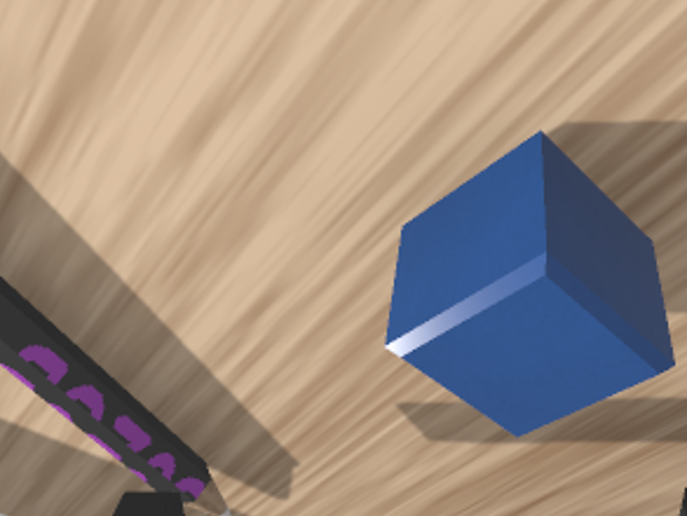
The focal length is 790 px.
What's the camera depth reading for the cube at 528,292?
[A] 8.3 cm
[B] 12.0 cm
A
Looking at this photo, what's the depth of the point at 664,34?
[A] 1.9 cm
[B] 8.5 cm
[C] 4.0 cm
B
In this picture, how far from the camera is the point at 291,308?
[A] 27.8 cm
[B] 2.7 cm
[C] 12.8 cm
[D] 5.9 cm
C
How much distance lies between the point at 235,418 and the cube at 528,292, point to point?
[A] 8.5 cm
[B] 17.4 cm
A
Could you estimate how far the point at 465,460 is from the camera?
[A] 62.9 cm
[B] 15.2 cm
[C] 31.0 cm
B
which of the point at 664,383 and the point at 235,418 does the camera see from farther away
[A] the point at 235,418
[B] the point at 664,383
A
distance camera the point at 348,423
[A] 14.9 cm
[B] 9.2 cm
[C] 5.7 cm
A
